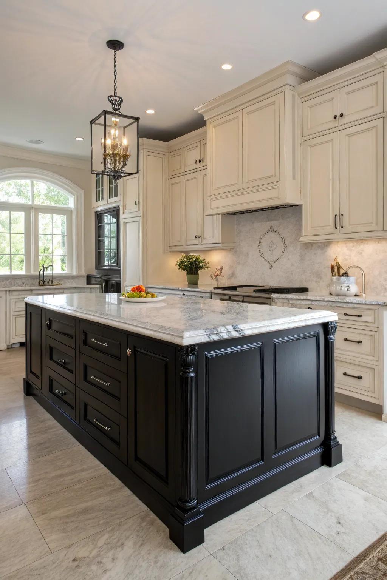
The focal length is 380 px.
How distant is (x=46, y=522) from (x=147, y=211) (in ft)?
14.0

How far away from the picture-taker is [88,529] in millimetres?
1720

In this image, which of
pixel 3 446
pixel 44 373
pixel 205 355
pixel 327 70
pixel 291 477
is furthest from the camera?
pixel 327 70

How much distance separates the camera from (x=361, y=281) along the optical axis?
3.61 meters

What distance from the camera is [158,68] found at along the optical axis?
3670 mm

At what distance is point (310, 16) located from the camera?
289cm

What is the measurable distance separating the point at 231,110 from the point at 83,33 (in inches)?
68.0

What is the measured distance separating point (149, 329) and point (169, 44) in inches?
107

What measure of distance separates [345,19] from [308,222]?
1609mm

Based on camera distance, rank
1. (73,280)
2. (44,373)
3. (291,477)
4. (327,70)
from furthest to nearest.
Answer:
(73,280)
(327,70)
(44,373)
(291,477)

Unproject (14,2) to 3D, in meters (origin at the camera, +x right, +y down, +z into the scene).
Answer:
(-1.28, -2.05, 2.74)

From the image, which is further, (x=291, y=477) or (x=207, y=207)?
(x=207, y=207)

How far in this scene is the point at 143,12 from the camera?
286cm

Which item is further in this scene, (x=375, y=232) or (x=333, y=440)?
(x=375, y=232)

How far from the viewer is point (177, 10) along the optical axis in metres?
2.82

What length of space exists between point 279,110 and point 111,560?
375 cm

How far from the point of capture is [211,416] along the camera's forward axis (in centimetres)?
170

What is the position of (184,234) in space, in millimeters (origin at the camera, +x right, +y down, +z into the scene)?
(-130, -781, 5387)

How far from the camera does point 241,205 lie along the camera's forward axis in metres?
4.13

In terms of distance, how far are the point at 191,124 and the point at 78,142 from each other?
1869 millimetres

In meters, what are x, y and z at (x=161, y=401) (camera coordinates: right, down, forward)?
(-0.14, 0.50, 1.72)

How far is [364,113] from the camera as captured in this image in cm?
322

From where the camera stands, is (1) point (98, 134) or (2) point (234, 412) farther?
(1) point (98, 134)
